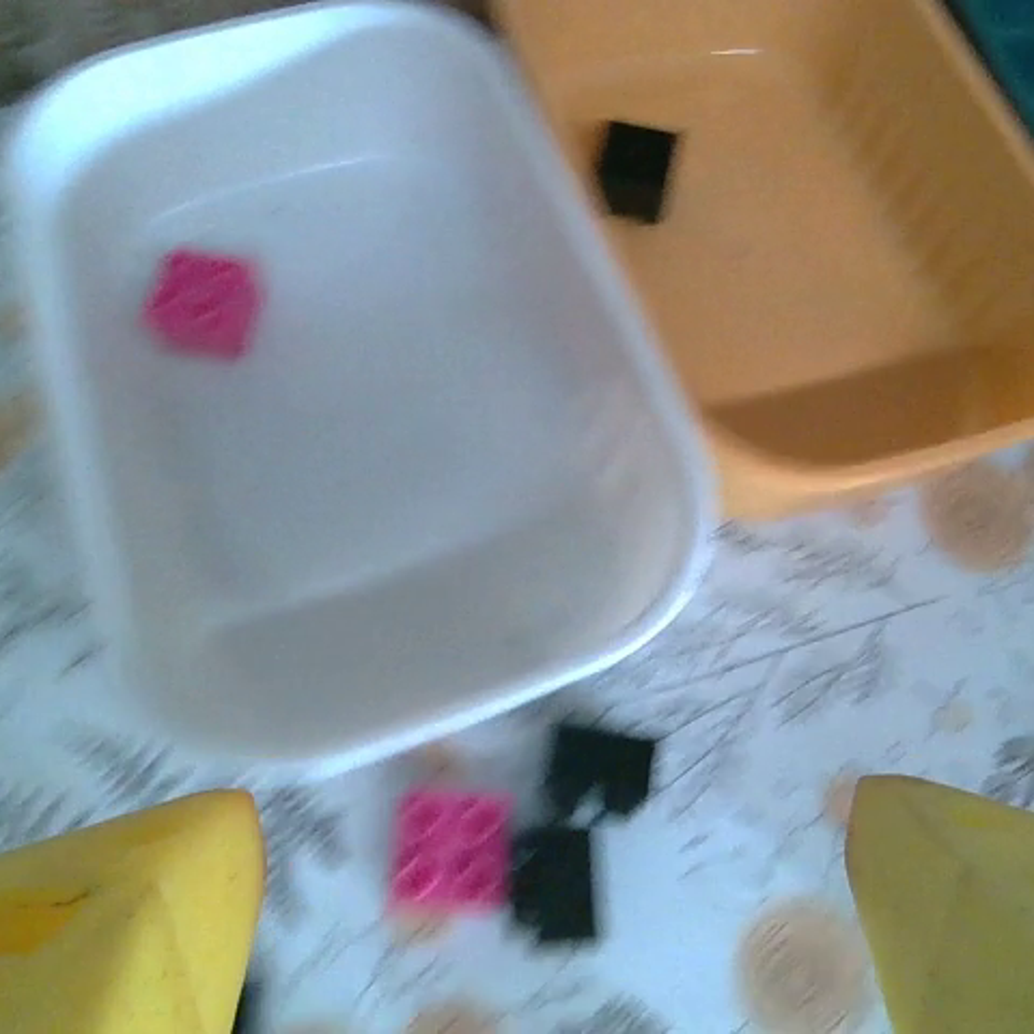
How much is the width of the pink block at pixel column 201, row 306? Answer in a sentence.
I'd estimate 0.036 m.

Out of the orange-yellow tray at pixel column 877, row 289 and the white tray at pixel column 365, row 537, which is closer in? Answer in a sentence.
The white tray is the nearer one.

